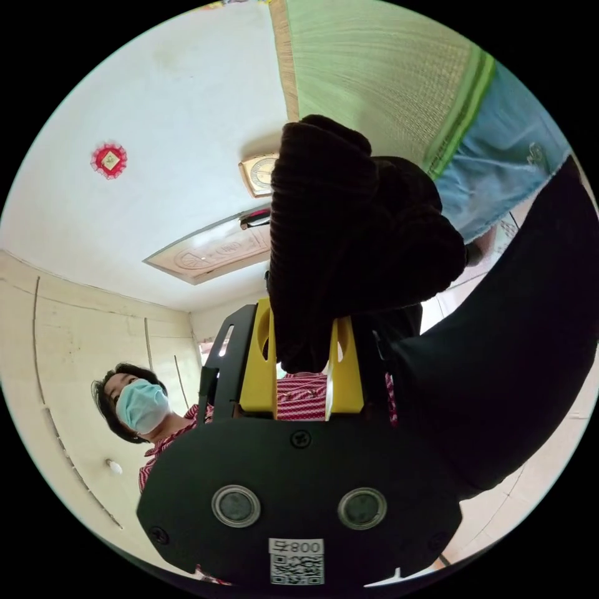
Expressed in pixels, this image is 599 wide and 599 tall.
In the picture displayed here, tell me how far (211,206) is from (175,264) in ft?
4.345

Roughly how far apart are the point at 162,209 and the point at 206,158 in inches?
26.93

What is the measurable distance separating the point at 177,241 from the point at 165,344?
278.8 centimetres

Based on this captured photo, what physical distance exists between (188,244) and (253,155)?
4.690 ft

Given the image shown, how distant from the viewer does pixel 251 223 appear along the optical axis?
1.770m

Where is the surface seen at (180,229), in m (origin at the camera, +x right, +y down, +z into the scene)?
(-1.355, -0.841, 1.579)

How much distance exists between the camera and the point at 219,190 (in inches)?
51.43

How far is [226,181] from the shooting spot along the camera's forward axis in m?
1.235

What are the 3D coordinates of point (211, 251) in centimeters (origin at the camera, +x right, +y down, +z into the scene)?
(-130.6, -77.0, 225.8)

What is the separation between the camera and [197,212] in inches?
57.26

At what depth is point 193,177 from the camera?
1.054 m

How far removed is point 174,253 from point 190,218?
0.767m

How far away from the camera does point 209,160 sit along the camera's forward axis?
0.966 metres

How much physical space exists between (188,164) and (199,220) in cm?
72.3

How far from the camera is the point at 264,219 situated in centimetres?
175.6

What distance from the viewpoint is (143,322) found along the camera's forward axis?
9.062 feet

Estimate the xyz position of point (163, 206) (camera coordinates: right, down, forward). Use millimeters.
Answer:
(-1297, -922, 1186)

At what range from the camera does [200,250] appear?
2147 mm
